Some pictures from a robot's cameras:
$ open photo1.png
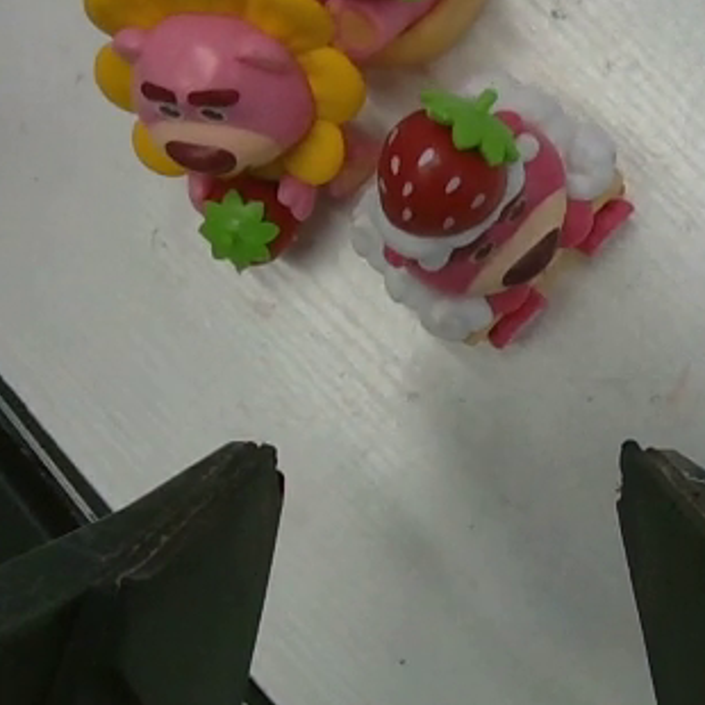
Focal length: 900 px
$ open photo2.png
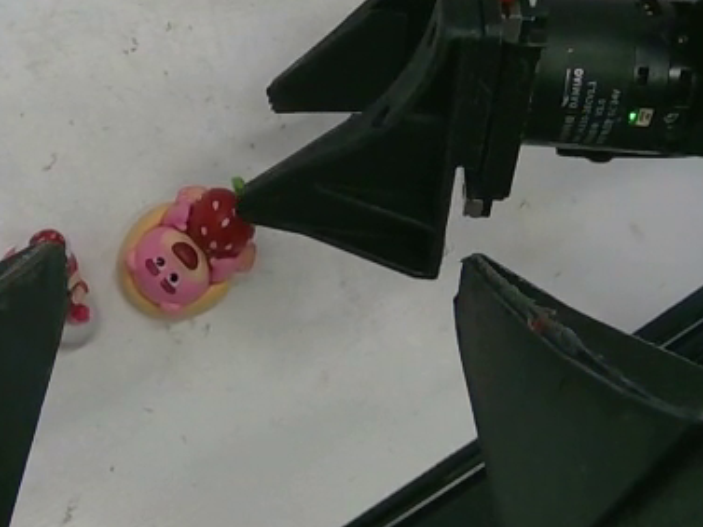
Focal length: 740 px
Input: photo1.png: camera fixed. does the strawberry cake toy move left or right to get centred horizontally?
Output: left
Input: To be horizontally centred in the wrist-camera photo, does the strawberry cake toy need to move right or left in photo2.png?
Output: right
